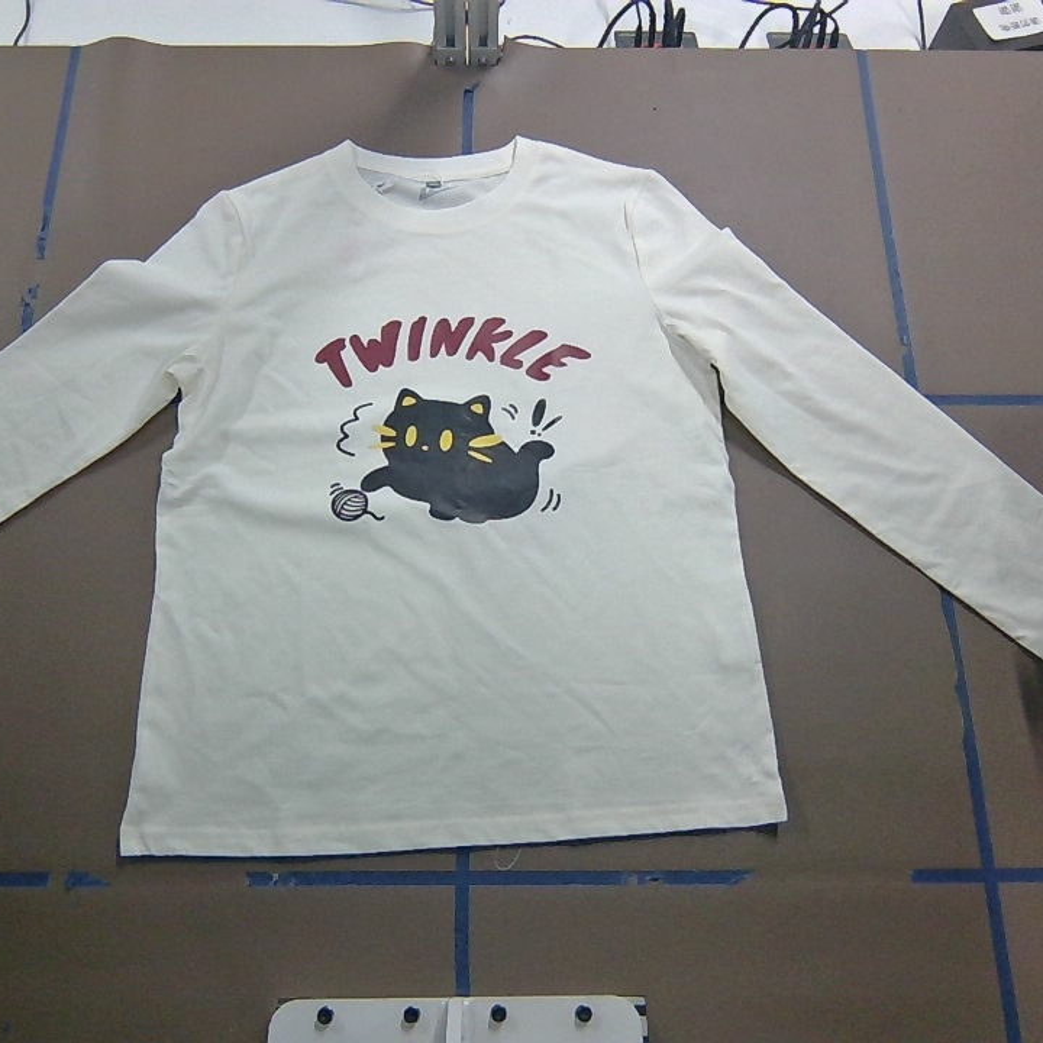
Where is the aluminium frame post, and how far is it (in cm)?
(467, 34), 99.0 cm
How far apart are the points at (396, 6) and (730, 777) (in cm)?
96.1
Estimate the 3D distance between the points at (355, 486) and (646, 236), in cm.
36.9
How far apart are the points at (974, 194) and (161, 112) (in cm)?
80.6
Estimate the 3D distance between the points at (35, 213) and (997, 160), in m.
0.936
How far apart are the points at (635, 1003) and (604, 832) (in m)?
0.119
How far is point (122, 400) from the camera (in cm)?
88.8
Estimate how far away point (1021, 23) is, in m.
1.116
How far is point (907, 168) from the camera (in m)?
0.990
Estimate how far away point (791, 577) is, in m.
0.849
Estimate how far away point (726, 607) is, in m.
0.830
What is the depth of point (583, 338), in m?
0.919
